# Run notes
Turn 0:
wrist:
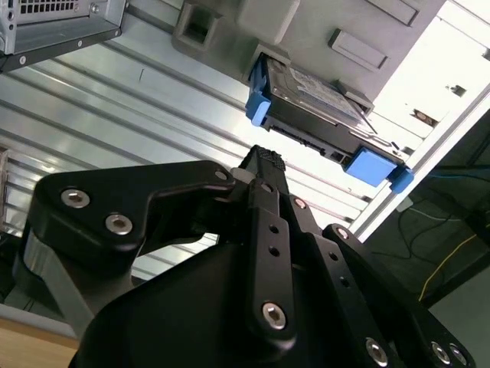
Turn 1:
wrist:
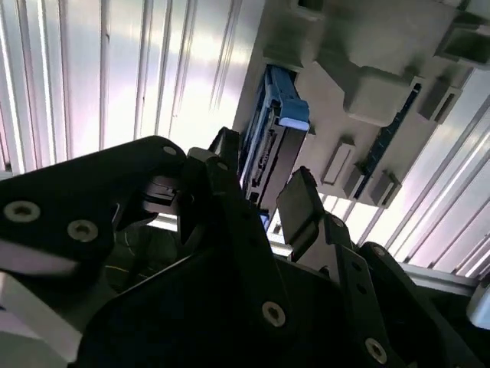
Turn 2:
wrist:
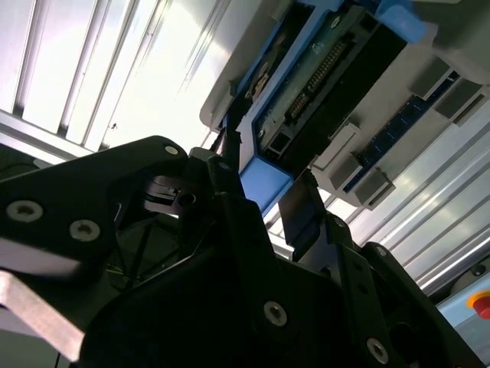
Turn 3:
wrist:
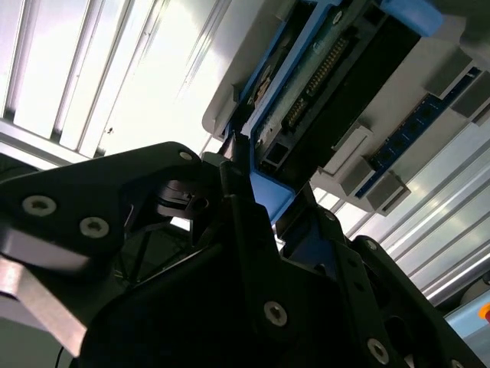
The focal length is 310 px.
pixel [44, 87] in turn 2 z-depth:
10.6 inches
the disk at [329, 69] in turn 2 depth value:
4.6 inches
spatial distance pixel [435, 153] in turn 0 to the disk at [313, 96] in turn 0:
9.2 inches
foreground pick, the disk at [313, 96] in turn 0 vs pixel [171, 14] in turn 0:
the disk at [313, 96] in turn 0
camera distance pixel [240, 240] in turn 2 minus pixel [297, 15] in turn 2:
-4.6 inches
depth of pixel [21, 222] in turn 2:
2.3 inches
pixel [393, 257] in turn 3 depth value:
14.7 inches
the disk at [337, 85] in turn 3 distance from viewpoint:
4.2 inches
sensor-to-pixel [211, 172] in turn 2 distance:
4.3 inches
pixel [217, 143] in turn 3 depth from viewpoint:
11.3 inches
